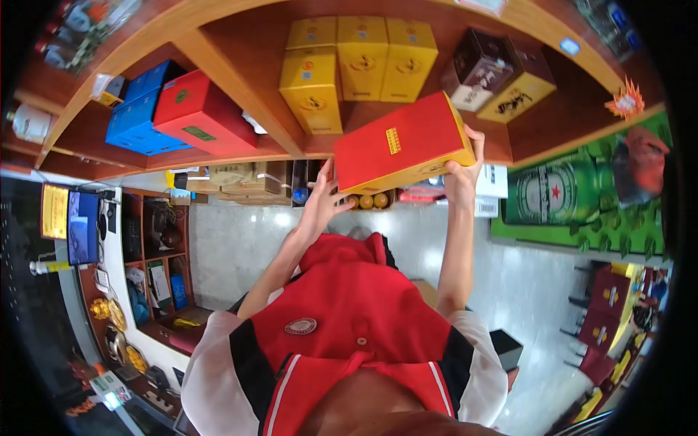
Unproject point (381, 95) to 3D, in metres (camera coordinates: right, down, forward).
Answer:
(0.115, -0.287, 0.528)

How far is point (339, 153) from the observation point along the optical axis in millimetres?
408

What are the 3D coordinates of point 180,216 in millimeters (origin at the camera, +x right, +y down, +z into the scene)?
(-1304, 92, 1520)

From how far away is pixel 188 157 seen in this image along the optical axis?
626mm

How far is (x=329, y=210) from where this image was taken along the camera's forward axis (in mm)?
475

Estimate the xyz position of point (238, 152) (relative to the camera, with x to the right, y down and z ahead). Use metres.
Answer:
(-0.273, -0.144, 0.559)

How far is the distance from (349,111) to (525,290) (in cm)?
215.1

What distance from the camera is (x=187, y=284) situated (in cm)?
154.5

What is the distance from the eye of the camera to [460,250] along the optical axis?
0.39 m

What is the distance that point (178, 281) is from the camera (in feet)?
4.87

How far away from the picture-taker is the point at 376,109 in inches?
22.58

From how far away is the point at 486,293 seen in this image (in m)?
1.35

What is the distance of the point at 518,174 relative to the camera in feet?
3.40

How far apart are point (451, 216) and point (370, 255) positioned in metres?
0.25
